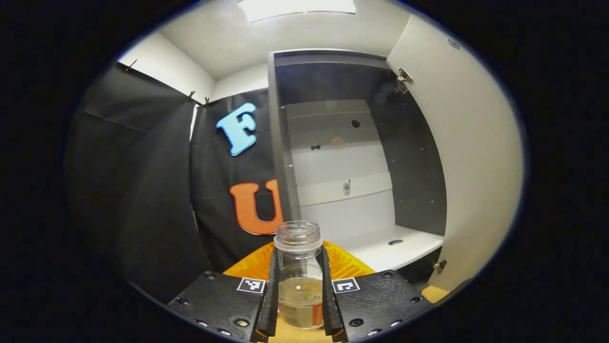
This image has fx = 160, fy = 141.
the open cabinet near <343, 157>-the spot at <251, 224> closer to camera	The open cabinet near <343, 157>.
lens-to-spot at <200, 91> distance	53in.
larger camera distance the spot at <383, 262> or the white cabinet shelf near <394, 250>	The white cabinet shelf near <394, 250>.
the spot at <350, 201>/the spot at <261, 242> farther from lens	The spot at <261, 242>.
